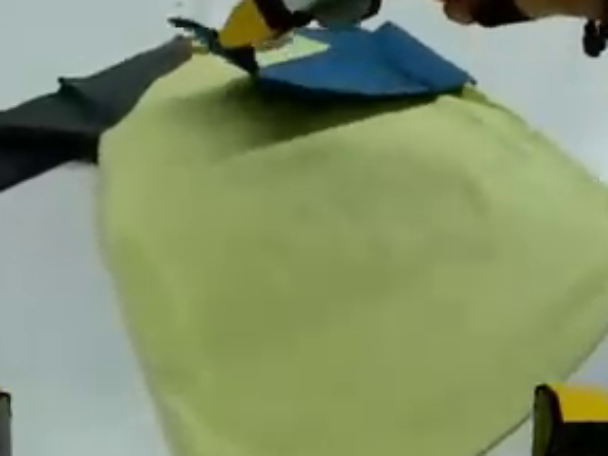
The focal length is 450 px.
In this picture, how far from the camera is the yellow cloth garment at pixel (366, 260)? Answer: Somewhere near 9.4 inches.
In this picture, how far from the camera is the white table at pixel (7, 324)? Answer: Somewhere near 7.2 inches.
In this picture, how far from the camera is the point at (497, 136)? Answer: Somewhere near 13.8 inches.
